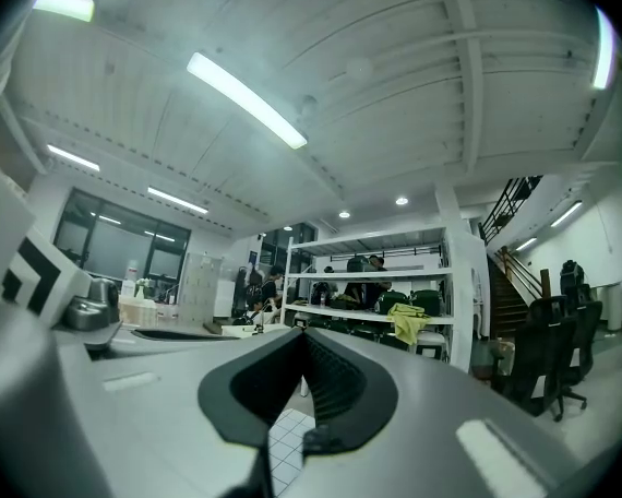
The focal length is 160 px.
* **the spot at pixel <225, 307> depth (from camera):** 4.25 metres.
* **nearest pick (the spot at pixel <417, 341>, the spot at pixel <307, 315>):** The spot at pixel <417, 341>.
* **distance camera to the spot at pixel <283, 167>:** 2.21 metres.
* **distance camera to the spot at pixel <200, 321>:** 3.57 metres.
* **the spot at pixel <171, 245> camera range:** 3.67 metres.
